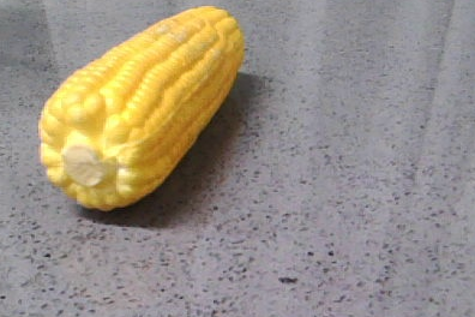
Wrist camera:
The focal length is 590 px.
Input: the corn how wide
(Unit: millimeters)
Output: ~50 millimetres
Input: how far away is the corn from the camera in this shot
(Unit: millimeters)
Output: ~207 millimetres
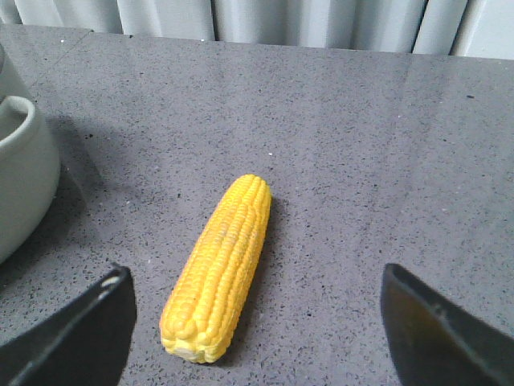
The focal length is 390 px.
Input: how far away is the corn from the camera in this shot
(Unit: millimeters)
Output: ~267 millimetres
